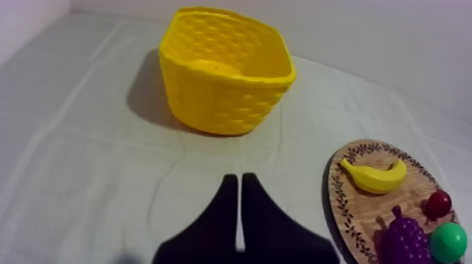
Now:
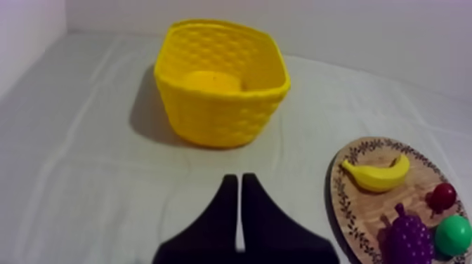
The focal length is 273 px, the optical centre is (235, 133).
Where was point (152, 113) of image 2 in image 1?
[150, 95]
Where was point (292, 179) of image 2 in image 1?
[289, 173]
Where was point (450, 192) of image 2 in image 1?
[446, 200]
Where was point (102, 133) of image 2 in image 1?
[98, 110]
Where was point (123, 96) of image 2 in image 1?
[123, 77]
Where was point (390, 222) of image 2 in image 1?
[386, 225]
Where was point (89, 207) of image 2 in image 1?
[77, 183]
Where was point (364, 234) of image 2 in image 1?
[360, 234]
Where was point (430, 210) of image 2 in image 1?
[424, 217]
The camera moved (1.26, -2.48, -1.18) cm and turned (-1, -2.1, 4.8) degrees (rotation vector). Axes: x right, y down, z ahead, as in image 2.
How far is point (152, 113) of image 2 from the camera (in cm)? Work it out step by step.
Match in image 1: (150, 95)
Lens distortion: small
Without the rotation = (150, 95) rotated by (1, 2.1, -4.8) degrees = (158, 97)
Shift in y = 97 - 113 = -16 px
Pixels from centre = 97 - 133 = -36 px
Depth = (focal length × move down - pixels from centre × move ahead) / shift = (273 × (-2.48) - (-36) × (-1.18)) / (-16) = (-677.04 - 42.48) / (-16) = -719.52 / (-16) = 45.0 cm
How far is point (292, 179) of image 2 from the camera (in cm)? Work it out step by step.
Match in image 1: (289, 173)
Lens distortion: small
Without the rotation = (289, 173) rotated by (1, 2.1, -4.8) degrees = (302, 163)
Shift in y = 163 - 179 = -16 px
Pixels from centre = 163 - 133 = 30 px
Depth = (focal length × move down - pixels from centre × move ahead) / shift = (273 × (-2.48) - 30 × (-1.18)) / (-16) = (-677.04 - (-35.4)) / (-16) = -641.64 / (-16) = 40.1 cm
